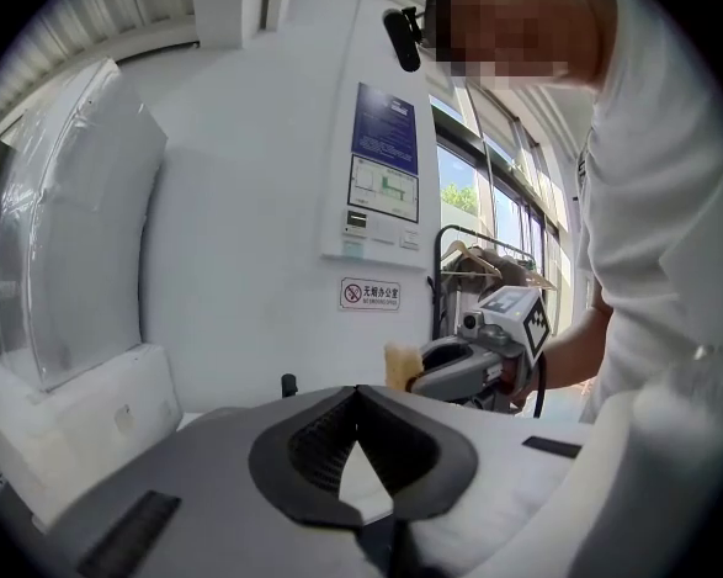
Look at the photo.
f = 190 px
<question>Depth reading at the spot at pixel (489, 208) (inches)?</question>
<answer>57.3 inches</answer>
<question>Depth reading at the spot at pixel (347, 194) (inches)?</question>
<answer>24.3 inches</answer>
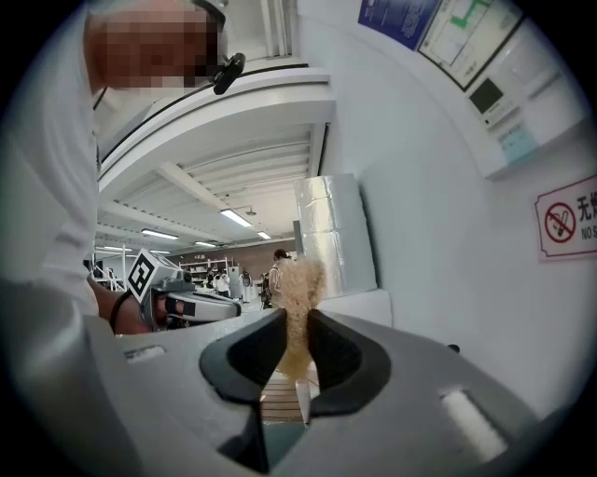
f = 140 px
<question>Depth reading at the spot at pixel (299, 293) (inches)?</question>
<answer>4.0 inches</answer>
<question>Depth reading at the spot at pixel (367, 134) (inches)?</question>
<answer>23.8 inches</answer>
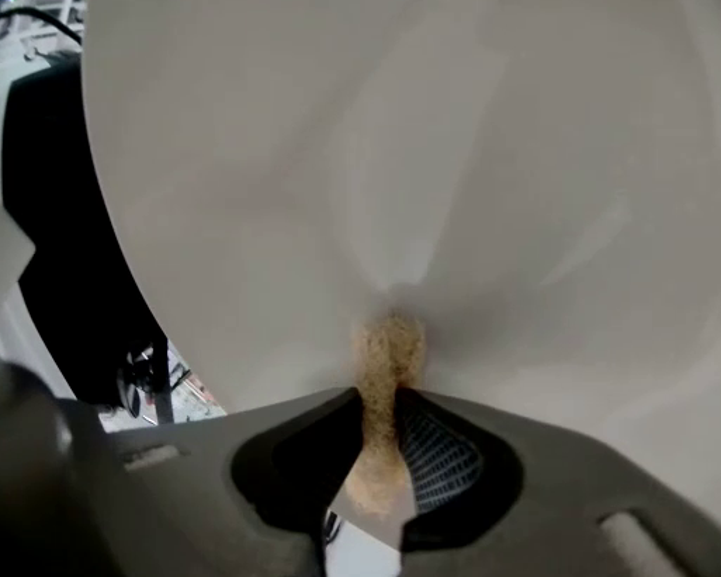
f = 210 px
<question>Depth reading at the spot at pixel (377, 469) (inches)?</question>
<answer>4.0 inches</answer>
<question>Depth reading at the spot at pixel (287, 414) (inches)?</question>
<answer>3.0 inches</answer>
